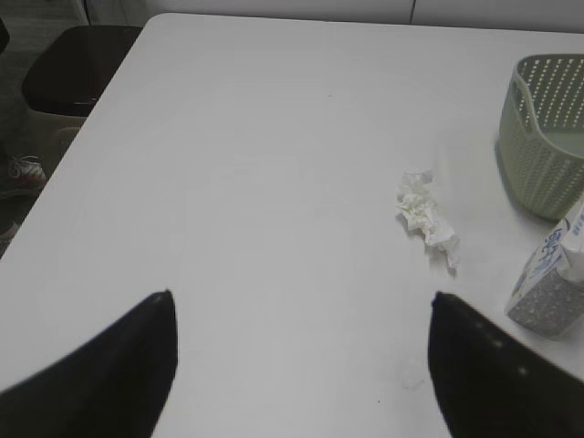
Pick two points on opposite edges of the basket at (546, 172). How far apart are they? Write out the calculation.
Real size ≈ 15.7 cm
Opposite edges: (541, 55), (541, 216)
Apparent size = 216 - 55 = 161 px
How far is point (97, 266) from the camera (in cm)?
39.9
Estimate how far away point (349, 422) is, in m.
0.32
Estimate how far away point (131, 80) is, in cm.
57.7
